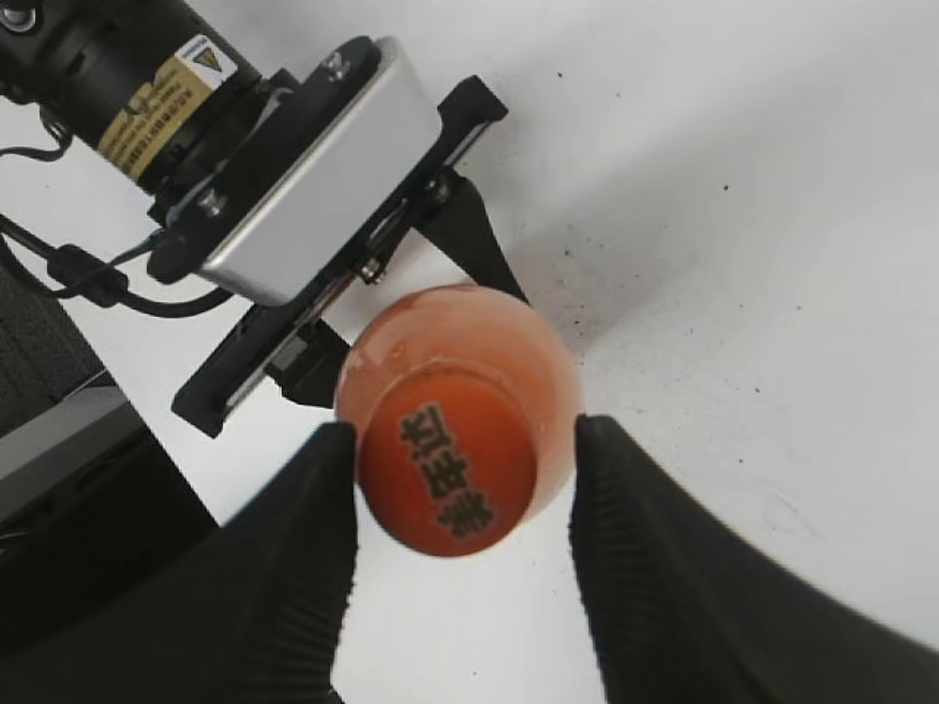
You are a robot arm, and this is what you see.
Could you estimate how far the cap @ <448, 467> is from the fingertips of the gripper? approx. 0.8cm
